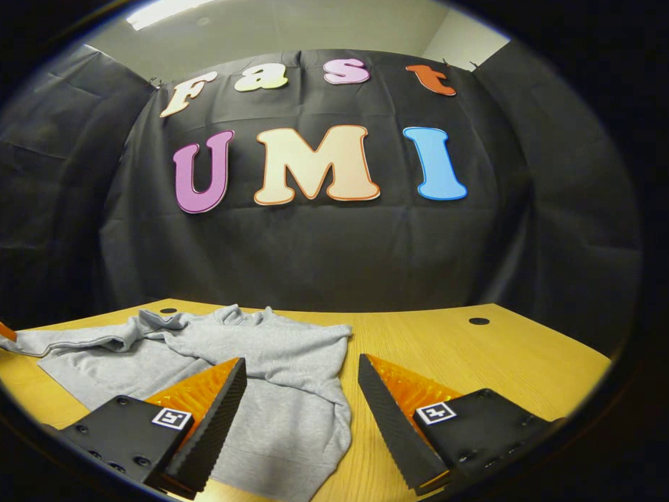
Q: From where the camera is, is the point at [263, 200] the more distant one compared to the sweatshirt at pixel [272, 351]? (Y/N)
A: Y.
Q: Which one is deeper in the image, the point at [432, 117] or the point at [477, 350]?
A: The point at [432, 117].
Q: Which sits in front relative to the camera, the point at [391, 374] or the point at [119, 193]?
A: The point at [391, 374].
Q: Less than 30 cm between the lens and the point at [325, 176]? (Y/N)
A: N.
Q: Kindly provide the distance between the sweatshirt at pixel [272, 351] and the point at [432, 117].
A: Roughly 90.2 cm.
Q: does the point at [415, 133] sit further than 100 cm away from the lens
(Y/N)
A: N.
